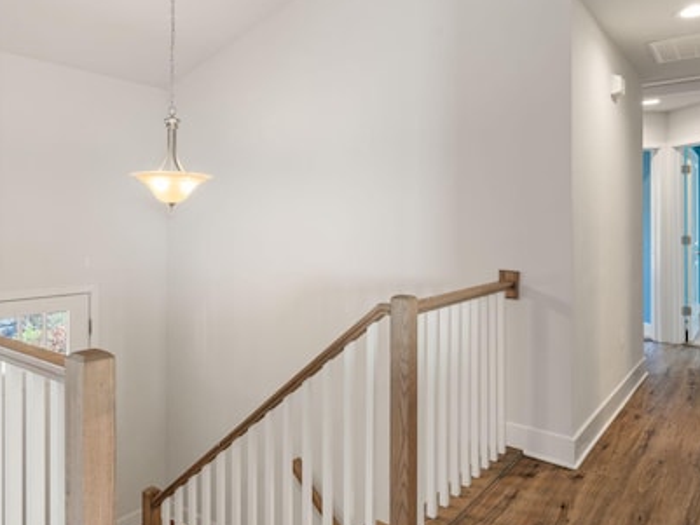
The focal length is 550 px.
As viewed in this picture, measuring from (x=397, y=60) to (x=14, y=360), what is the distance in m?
2.91

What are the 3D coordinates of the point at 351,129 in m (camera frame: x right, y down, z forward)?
(0.00, -0.91, 3.72)

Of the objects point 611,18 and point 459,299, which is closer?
point 459,299

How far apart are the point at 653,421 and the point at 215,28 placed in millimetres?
4003

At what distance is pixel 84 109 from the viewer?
409 cm

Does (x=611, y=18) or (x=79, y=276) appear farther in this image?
(x=79, y=276)

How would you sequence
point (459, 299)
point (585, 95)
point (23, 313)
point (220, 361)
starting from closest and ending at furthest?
point (459, 299) < point (585, 95) < point (23, 313) < point (220, 361)

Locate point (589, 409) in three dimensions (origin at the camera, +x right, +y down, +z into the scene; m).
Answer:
(1.29, 0.79, 3.28)

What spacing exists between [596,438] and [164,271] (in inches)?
139

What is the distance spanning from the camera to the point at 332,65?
3.77 m

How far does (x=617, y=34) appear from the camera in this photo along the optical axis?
11.4 ft

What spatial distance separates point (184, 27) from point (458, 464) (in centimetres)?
347

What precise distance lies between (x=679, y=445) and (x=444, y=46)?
257cm

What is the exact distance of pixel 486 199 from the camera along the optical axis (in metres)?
3.19

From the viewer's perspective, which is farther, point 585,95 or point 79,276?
point 79,276

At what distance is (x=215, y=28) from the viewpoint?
4049 millimetres

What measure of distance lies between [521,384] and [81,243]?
3318 mm

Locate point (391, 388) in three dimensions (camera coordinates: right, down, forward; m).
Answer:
(0.15, 0.48, 2.19)

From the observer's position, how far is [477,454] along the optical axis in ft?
9.27

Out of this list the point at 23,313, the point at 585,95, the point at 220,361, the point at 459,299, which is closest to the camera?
the point at 459,299

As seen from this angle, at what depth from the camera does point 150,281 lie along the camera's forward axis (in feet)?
15.6

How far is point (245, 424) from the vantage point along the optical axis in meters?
2.82

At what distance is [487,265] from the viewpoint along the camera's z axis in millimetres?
3213
